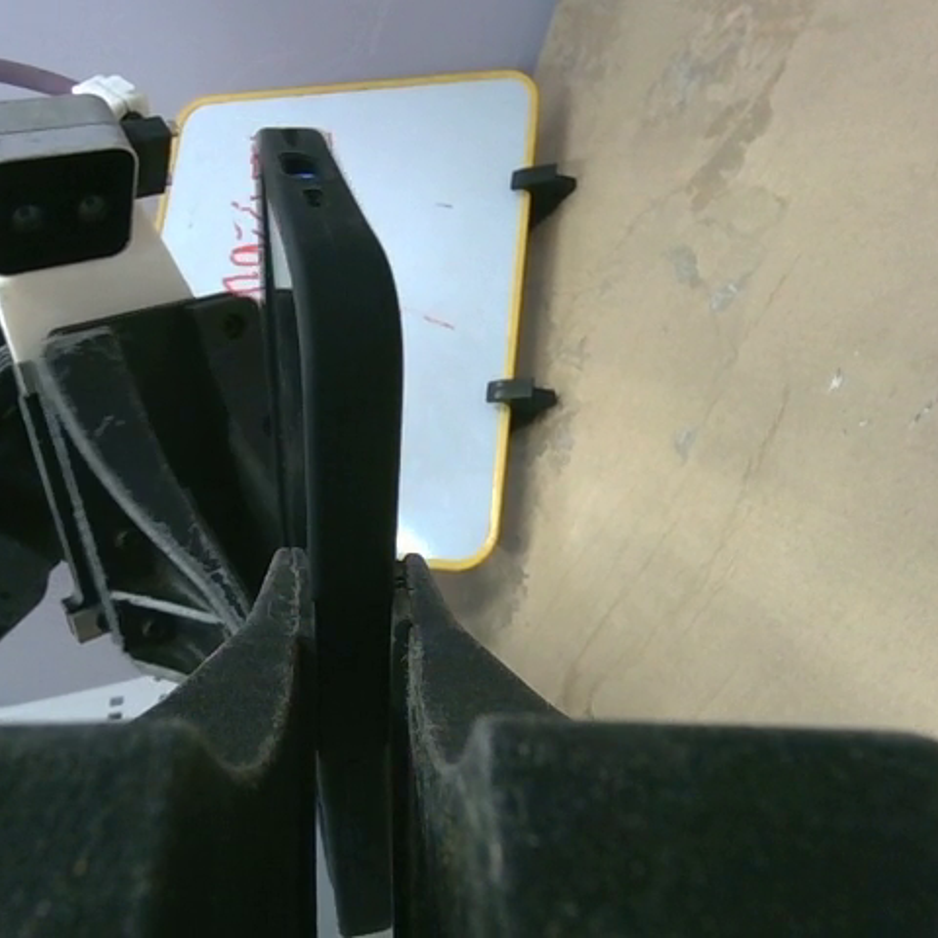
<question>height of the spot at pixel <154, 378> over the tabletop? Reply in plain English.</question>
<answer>Measured up from the tabletop, the spot at pixel <154, 378> is at 24.2 cm.</answer>
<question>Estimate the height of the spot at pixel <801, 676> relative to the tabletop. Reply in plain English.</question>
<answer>Relative to the tabletop, the height of the spot at pixel <801, 676> is 0.0 cm.</answer>
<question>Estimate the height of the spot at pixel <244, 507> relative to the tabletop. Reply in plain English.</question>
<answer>The spot at pixel <244, 507> is 21.0 cm above the tabletop.</answer>
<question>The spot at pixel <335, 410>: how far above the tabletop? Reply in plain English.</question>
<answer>Relative to the tabletop, the height of the spot at pixel <335, 410> is 23.0 cm.</answer>
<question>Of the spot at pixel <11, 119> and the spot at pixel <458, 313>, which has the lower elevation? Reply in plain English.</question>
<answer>The one that's lower is the spot at pixel <458, 313>.</answer>
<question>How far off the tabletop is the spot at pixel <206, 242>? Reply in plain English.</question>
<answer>Measured up from the tabletop, the spot at pixel <206, 242> is at 21.0 cm.</answer>
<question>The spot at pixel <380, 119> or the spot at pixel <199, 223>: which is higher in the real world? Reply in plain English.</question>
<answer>The one that's higher is the spot at pixel <199, 223>.</answer>
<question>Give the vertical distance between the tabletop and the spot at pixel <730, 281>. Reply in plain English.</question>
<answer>The spot at pixel <730, 281> is 0.0 cm above the tabletop.</answer>
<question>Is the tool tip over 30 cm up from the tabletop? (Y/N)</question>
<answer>N</answer>
